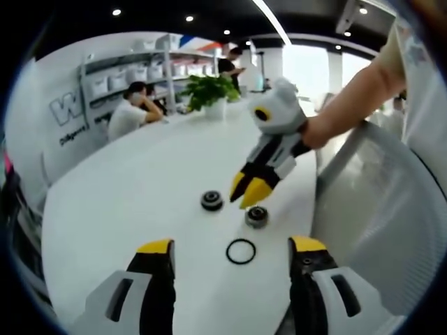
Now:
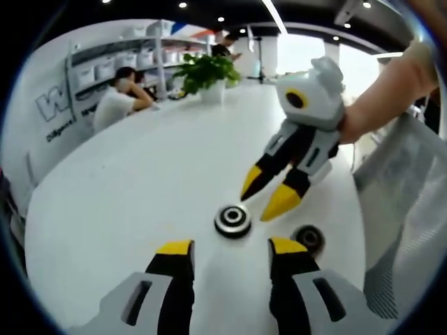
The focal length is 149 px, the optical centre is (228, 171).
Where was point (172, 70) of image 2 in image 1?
[181, 83]
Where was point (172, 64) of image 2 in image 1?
[181, 77]
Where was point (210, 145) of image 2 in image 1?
[207, 154]
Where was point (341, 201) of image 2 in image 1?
[297, 193]
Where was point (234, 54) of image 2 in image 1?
[238, 68]
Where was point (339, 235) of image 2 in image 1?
[288, 216]
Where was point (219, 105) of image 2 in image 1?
[221, 120]
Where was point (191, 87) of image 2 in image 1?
[196, 105]
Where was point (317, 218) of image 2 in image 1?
[272, 203]
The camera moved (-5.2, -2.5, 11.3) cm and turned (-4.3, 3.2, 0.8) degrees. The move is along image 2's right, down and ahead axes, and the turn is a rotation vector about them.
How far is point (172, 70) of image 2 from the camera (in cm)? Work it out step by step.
Match in image 1: (181, 83)
Lens distortion: too large to triangulate
Depth ≈ 230.3 cm
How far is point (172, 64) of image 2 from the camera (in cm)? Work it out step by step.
Match in image 1: (181, 77)
Lens distortion: too large to triangulate
Depth ≈ 200.6 cm
